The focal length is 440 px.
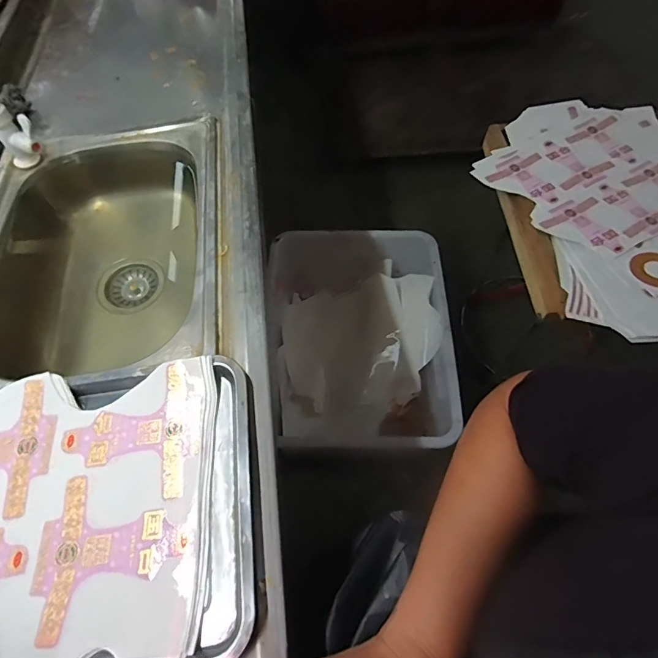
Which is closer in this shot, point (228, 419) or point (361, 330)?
point (228, 419)

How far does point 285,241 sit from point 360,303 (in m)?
0.258

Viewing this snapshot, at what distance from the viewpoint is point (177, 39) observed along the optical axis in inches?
35.54

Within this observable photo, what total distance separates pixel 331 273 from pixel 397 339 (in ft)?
0.941

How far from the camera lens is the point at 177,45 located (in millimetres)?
886

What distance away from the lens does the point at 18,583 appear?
1.294ft

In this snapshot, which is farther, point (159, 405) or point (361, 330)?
point (361, 330)

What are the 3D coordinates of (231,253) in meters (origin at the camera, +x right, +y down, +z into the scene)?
(-0.129, -0.100, 0.577)

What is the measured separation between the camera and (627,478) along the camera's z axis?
84.7 cm

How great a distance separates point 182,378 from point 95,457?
0.116 m

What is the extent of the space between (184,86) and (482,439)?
793mm

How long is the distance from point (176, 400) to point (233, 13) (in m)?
0.858

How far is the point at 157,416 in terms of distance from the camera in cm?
46.4

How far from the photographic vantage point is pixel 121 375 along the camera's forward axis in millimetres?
495

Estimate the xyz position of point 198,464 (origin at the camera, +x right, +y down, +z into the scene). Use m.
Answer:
(-0.133, 0.138, 0.443)

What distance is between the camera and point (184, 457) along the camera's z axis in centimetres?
44.6

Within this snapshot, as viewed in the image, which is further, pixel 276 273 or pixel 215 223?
pixel 276 273

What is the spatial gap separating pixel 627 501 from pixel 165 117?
1.109m

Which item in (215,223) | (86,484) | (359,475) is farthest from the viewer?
(359,475)

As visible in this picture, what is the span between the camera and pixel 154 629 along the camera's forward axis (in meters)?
0.371

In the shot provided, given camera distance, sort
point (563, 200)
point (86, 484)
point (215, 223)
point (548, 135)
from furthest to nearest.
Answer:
point (548, 135), point (563, 200), point (215, 223), point (86, 484)

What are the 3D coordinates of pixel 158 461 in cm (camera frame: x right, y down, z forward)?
(-17.5, 13.5, 44.6)

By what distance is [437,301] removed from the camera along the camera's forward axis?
103.9 centimetres
